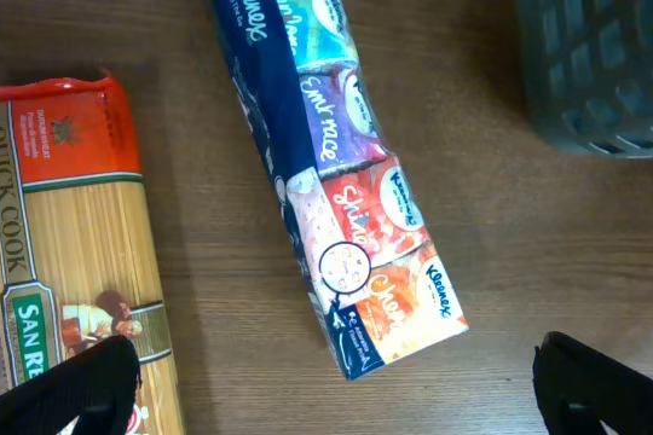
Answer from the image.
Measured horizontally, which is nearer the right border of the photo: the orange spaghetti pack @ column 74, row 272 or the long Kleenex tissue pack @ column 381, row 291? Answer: the long Kleenex tissue pack
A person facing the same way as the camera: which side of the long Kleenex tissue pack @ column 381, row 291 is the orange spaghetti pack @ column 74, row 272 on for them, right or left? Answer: left
